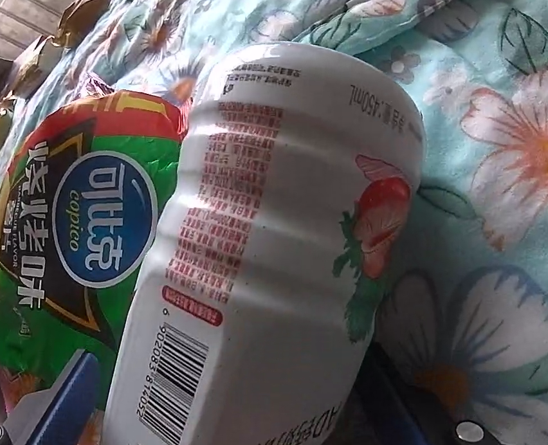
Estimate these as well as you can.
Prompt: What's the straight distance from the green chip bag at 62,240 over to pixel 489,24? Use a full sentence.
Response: Measured point to point, the green chip bag at 62,240 and pixel 489,24 are 19.1 cm apart.

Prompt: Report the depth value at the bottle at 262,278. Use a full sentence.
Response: The estimated depth of the bottle at 262,278 from the camera is 7.5 cm.

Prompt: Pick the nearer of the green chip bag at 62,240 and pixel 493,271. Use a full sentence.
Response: Weighing the green chip bag at 62,240 against pixel 493,271 for camera distance, the nearer is pixel 493,271.

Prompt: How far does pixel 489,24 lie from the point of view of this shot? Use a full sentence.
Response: Looking through the camera, pixel 489,24 is about 11.3 cm away.

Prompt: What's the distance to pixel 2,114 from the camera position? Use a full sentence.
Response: Pixel 2,114 is at a depth of 40.3 cm.

